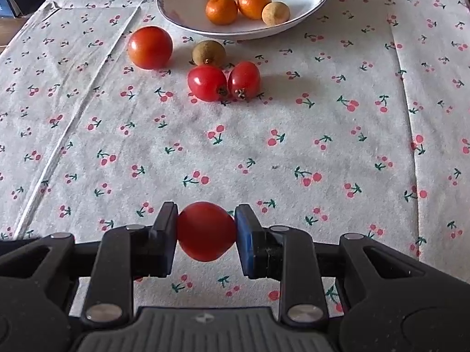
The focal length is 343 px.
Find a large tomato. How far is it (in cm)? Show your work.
Location: (150, 47)
Edges: (127, 48), (172, 48)
Span in pixels = 172 − 127 = 45 px
Actual span ≈ 4.3 cm
Distance from the camera = focal length × actual span ÷ span in pixels = 343 × 4.3 ÷ 45 = 32.8 cm
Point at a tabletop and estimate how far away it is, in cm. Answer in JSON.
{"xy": [362, 134], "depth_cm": 24.2}
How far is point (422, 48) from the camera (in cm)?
27.8
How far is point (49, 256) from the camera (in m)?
0.076
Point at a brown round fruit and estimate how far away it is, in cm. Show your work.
Location: (209, 53)
Edges: (192, 51), (226, 54)
Span in pixels = √((226 − 192)² + (54 − 51)²) = 34 px
Actual span ≈ 3.0 cm
Distance from the camera = focal length × actual span ÷ span in pixels = 343 × 3.0 ÷ 34 = 30.3 cm
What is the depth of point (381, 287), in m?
0.060
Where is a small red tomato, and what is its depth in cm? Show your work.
Location: (205, 230)
Edges: (183, 209), (226, 252)
Span in pixels = √((226 − 183)² + (252 − 209)²) = 61 px
Actual span ≈ 2.5 cm
Distance from the camera = focal length × actual span ÷ span in pixels = 343 × 2.5 ÷ 61 = 14.1 cm
